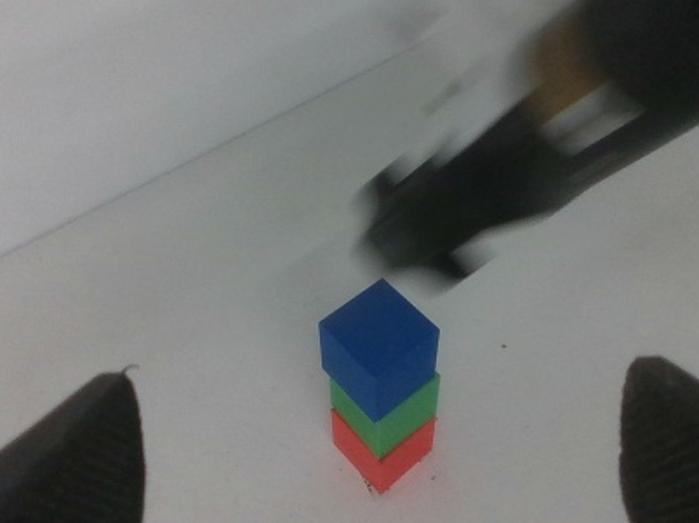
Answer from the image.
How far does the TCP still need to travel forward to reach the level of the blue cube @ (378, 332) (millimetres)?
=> 293
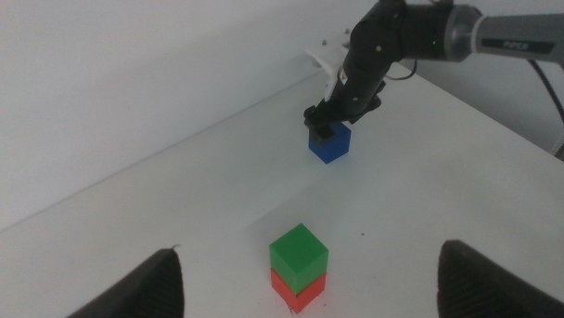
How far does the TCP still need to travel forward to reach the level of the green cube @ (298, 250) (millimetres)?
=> 312
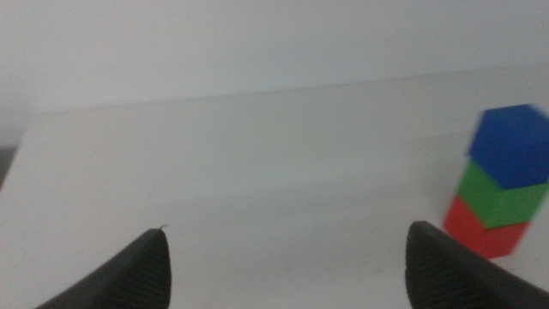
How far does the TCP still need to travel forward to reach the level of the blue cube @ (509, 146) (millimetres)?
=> 193
